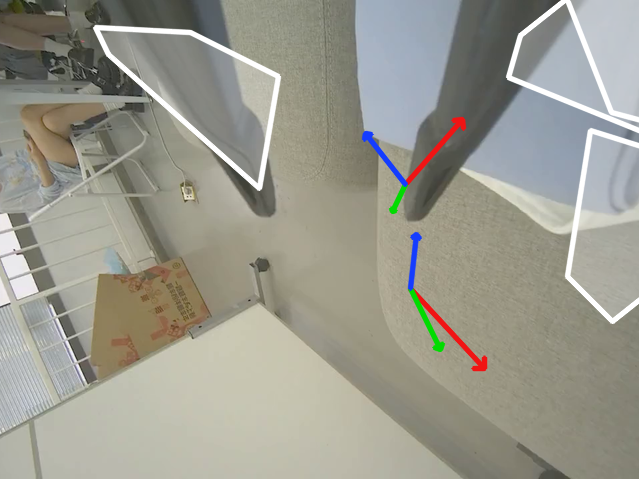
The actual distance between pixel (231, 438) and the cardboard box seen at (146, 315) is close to 146 centimeters.
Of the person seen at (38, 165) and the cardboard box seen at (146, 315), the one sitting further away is the cardboard box.
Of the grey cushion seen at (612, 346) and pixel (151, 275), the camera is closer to the grey cushion seen at (612, 346).
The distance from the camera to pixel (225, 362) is 116 centimeters.
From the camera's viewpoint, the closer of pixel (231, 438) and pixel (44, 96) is pixel (231, 438).
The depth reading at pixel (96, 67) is 182 centimeters.
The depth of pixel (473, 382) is 29 centimeters.
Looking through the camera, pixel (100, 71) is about 182 centimeters away.
